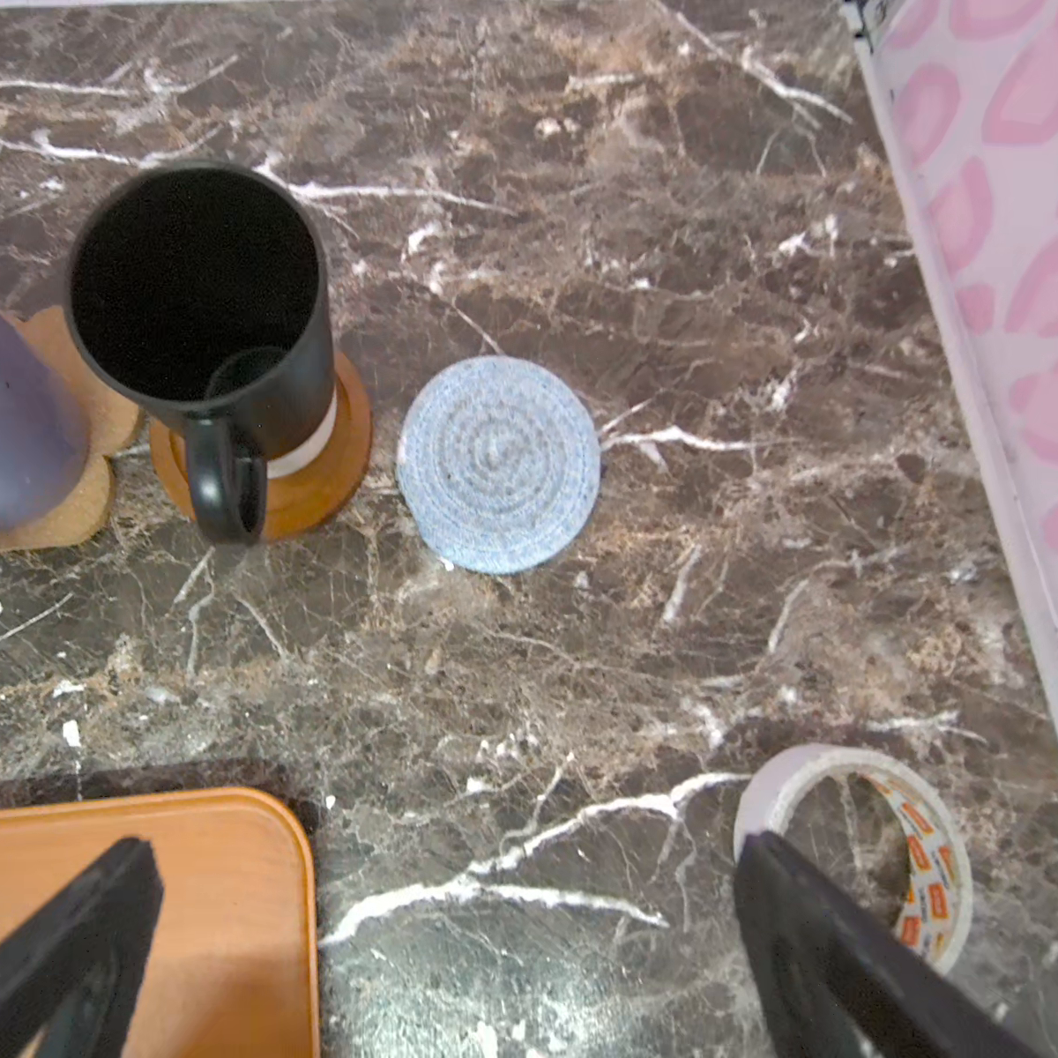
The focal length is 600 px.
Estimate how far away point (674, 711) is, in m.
0.286
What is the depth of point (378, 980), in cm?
25.5
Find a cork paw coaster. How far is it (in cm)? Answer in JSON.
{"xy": [75, 519], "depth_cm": 28.7}
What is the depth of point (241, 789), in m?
0.255
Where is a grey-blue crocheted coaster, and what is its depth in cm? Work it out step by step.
Location: (498, 453)
Endpoints: (456, 364), (543, 561)
Size in the image = sqrt((543 - 456)**2 + (561 - 364)**2) = 215 px
Actual size ~ 10.7 cm
Distance = focal length * actual size / size in the image = 600 * 10.7 / 215 = 29.9 cm
